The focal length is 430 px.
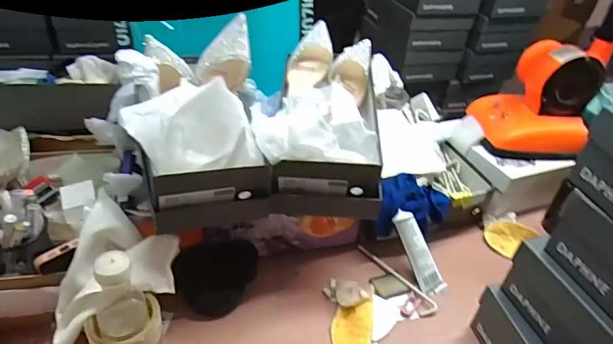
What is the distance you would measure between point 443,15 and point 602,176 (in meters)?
0.702

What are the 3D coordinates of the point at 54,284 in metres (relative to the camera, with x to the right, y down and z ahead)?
(-0.330, 0.148, 0.559)

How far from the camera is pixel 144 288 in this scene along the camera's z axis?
57.4cm

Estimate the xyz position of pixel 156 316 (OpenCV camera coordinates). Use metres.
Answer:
(-0.199, 0.193, 0.569)

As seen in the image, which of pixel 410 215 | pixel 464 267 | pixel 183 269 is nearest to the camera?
pixel 183 269

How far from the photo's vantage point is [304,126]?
56.3cm

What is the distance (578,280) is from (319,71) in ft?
1.623

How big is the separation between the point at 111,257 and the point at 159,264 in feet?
0.334

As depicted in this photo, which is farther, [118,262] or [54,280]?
[54,280]

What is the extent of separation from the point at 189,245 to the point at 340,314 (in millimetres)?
254

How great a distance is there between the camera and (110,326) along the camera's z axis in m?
0.565

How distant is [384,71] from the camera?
1.012 metres

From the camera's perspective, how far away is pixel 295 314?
66.7 centimetres

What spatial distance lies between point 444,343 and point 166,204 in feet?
1.492

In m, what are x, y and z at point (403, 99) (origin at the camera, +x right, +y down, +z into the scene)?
(0.237, -0.179, 1.047)

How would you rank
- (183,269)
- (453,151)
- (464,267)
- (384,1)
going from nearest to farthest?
(183,269) → (464,267) → (453,151) → (384,1)

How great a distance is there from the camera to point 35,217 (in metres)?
0.605

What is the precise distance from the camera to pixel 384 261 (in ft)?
2.514

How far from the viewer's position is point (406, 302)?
2.274ft

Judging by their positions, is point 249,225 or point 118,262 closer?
point 118,262

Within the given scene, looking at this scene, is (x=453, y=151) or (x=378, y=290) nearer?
(x=378, y=290)

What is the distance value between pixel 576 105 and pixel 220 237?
70.4 cm

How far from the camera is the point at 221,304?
0.656 m
